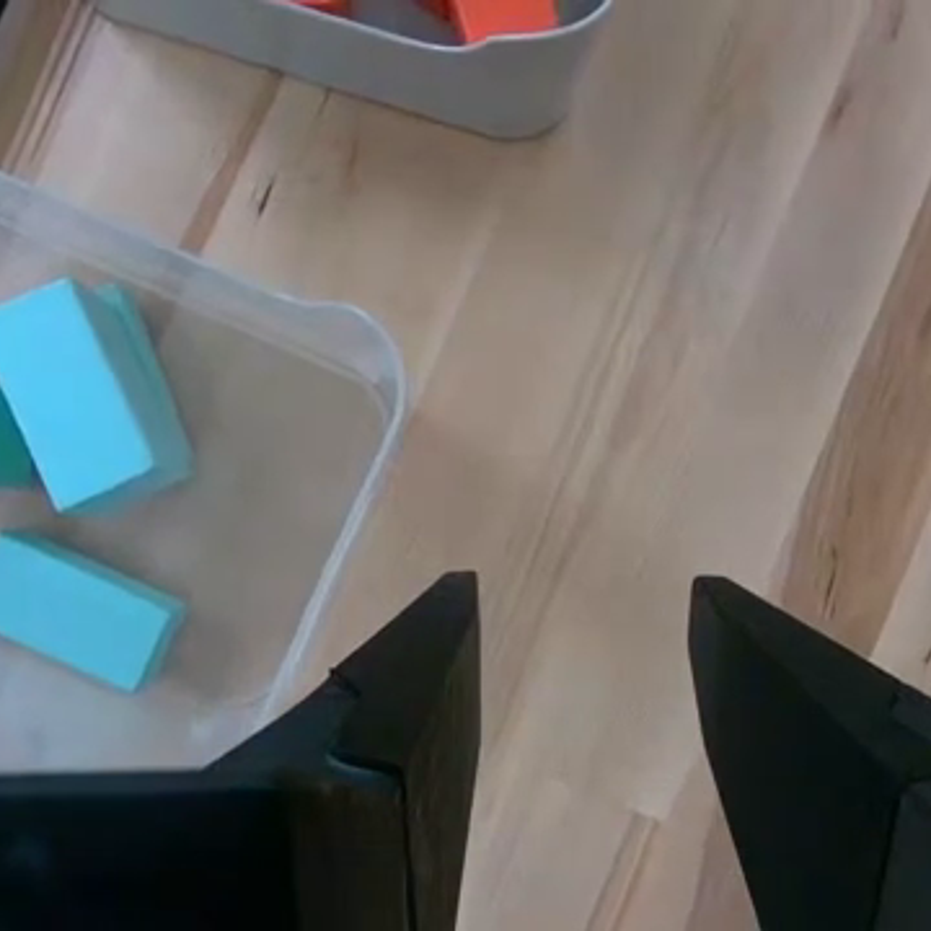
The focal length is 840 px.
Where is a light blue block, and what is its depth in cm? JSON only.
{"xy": [65, 606], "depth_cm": 25.8}
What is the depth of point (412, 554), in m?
0.279
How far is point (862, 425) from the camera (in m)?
0.288
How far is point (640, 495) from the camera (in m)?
0.283
